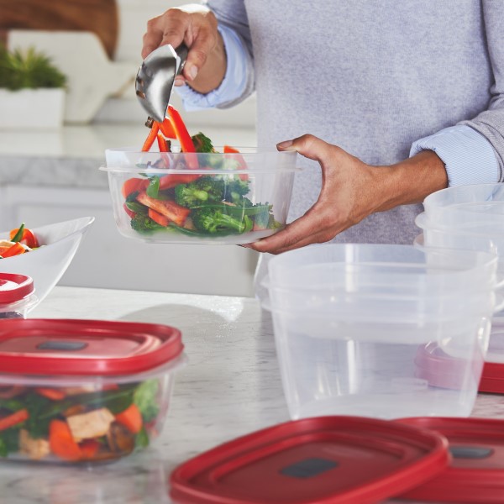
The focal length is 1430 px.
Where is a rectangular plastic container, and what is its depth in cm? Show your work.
Location: (380, 329)
Edges: (274, 326), (489, 333)
Apparent span = √((489 − 274)² + (333 − 326)²) = 215 px
Physical span ≈ 16.6 cm
Depth = focal length × physical span / apparent span = 1430 × 16.6 / 215 = 110.4 cm
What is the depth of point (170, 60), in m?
1.418
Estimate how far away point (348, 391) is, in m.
1.122
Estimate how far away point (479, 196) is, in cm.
135.5
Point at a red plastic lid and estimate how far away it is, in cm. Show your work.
Location: (314, 464)
Edges: (170, 480), (445, 449)
Apparent span = √((445 − 170)² + (480 − 449)²) = 277 px
Physical span ≈ 19.4 cm
Depth = focal length × physical span / apparent span = 1430 × 19.4 / 277 = 100.2 cm
